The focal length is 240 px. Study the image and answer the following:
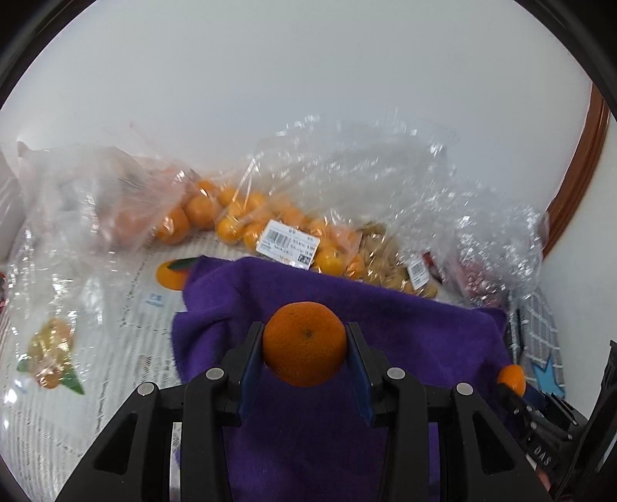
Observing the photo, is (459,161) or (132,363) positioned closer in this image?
(132,363)

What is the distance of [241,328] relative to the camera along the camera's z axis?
0.525 feet

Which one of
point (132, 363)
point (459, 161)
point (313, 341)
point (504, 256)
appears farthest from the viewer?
point (459, 161)

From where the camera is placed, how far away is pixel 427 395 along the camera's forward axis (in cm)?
6.7

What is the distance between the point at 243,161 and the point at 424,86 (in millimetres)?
260

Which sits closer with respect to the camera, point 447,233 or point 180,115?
point 180,115

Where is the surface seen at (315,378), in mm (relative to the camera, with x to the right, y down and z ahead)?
(5, 50, 100)

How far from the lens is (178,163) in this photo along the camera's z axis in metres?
0.250

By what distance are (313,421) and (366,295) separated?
0.389 ft

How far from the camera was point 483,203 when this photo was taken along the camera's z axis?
23.4cm

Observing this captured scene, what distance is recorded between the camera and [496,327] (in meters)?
0.231

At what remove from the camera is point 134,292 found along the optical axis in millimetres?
170

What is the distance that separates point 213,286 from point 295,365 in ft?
0.303

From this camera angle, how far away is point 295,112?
0.238 meters

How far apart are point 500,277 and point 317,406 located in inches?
12.03

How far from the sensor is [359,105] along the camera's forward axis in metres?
0.239

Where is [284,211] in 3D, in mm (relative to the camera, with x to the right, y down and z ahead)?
(-22, -59, 248)

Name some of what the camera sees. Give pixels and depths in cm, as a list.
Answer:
- purple cloth (405, 333): 22.4 cm
- fruit-print table cover (115, 309): 15.2 cm
- mandarin (305, 344): 10.0 cm
